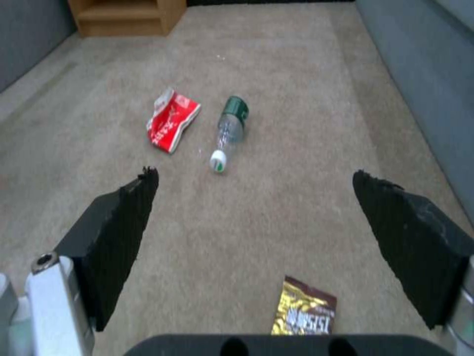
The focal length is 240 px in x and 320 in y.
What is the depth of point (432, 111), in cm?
51.3
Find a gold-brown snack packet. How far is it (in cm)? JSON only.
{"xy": [306, 309], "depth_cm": 33.4}
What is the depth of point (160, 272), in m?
0.39
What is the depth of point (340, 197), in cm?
45.8
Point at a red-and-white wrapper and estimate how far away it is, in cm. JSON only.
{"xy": [175, 110], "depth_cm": 62.5}
